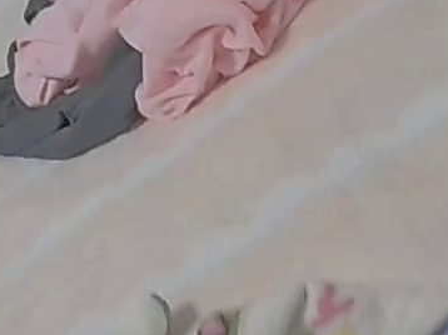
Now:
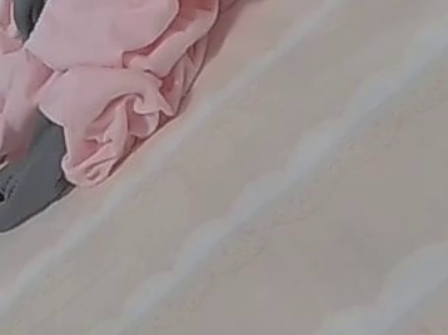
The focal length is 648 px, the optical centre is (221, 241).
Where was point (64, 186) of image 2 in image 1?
[135, 119]
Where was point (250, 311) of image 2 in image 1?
[332, 288]
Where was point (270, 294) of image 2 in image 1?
[359, 271]
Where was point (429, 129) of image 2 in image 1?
out of view
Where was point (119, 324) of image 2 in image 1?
[177, 278]
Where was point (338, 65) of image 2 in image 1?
out of view
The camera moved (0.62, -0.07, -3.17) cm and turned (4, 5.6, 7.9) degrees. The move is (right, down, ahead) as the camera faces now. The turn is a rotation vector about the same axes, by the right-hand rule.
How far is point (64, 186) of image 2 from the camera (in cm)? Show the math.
In image 1: (135, 119)
Lens distortion: small
Without the rotation = (135, 119) rotated by (-4, -5.6, -7.9) degrees = (58, 181)
Parallax in x = 58 - 64 = -6 px, too small to triangulate
Depth ≈ 34.9 cm
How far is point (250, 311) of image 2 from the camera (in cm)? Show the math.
In image 1: (332, 288)
Lens distortion: small
Without the rotation = (332, 288) rotated by (-4, -5.6, -7.9) degrees = (277, 321)
Parallax in x = 277 - 250 = 27 px
Pixels from centre = 277 - 221 = 56 px
Depth = (focal length * move right - pixels from centre * move ahead) / parallax = (648 * 0.62 - 56 * (-3.17)) / 27 = (401.76 - (-177.52)) / 27 = 579.28 / 27 = 21.5 cm
